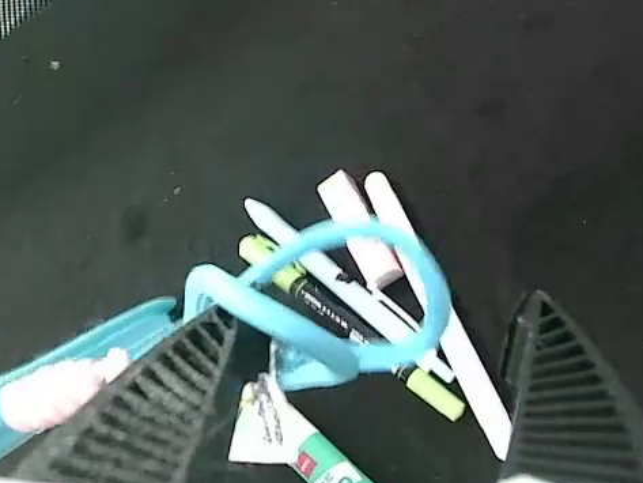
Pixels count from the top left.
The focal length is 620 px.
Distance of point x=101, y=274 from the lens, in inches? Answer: 15.4 inches
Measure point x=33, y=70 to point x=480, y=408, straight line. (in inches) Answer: 16.2 inches
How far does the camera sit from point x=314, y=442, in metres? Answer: 0.281 metres
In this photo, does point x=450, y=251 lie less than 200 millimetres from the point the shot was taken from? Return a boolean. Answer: False
